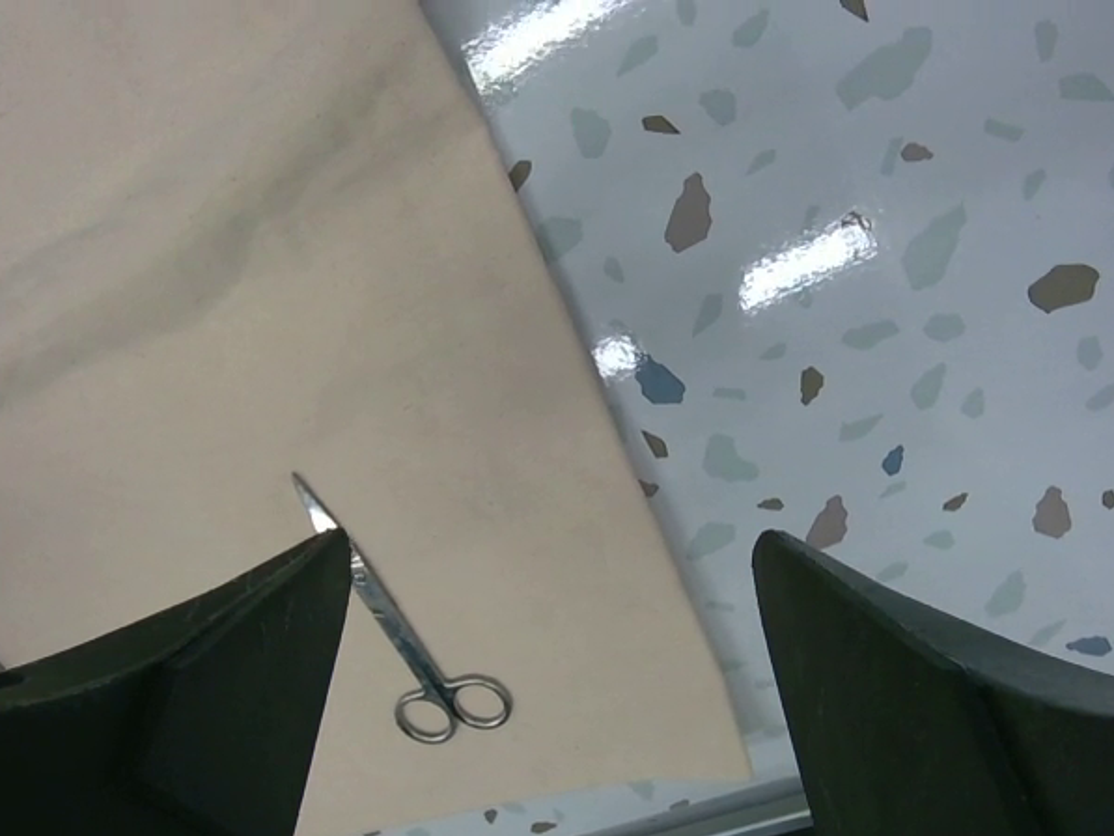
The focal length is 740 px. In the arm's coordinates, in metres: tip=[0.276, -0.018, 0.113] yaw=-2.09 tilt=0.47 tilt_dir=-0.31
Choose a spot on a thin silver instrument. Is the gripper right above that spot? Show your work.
Thin silver instrument: pixel (441, 691)
Spot straight below the gripper: (587, 385)
Gap right in the image ≈ -0.061 m
Gap up in the image ≈ -0.137 m
Image right, in the arm's axes = (cos(yaw), sin(yaw)) = (cos(-2.09), sin(-2.09)) = (-0.496, -0.868)
Image up, in the arm's axes = (-sin(yaw), cos(yaw)) = (0.868, -0.496)
Move = gap right × image right + gap up × image up = -0.061 × (-0.496, -0.868) + (-0.137) × (0.868, -0.496) = (-0.089, 0.121) m
Target = tip + move = (0.276, -0.018) + (-0.089, 0.121) = (0.187, 0.103) m
Distance to move = √((-0.089)² + 0.121²) = 0.150 m
Lined up (within 0.02 m)? 0.150 ≥ 0.02, so no
